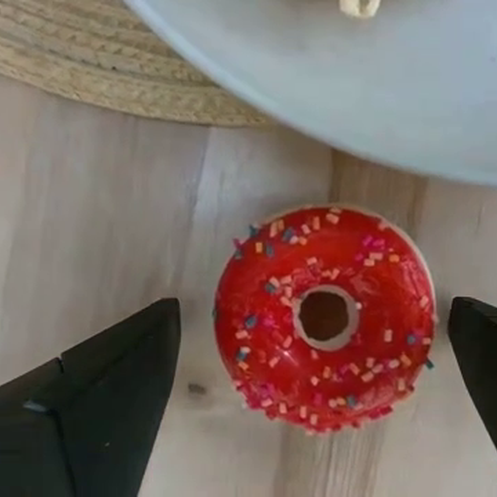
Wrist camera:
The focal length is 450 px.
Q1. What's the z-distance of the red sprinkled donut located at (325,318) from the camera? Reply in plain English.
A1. About 0.10 metres from the camera.

